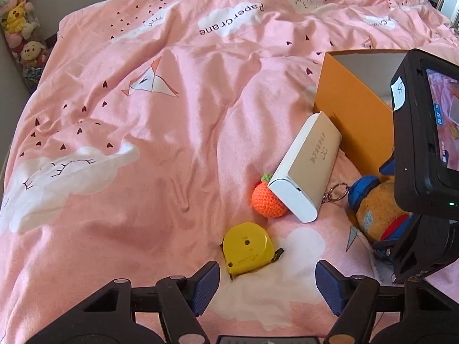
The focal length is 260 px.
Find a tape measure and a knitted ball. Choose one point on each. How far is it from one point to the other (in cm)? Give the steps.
Tape measure: at (248, 248), depth ≈ 25.8 cm
Knitted ball: at (267, 203), depth ≈ 26.2 cm
Gap in the image plane ≈ 4.9 cm
Depth gap = 26.2 - 25.8 = 0.4 cm
Distance = √(gap in the image plane² + depth gap²) = √(4.9² + 0.4²) = 4.9 cm
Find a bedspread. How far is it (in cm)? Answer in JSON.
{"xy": [137, 120], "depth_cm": 32.5}
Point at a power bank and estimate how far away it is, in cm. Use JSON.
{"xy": [307, 167], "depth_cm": 25.2}
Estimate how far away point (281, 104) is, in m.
0.337
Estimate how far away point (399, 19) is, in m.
0.617
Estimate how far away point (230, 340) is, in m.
0.062
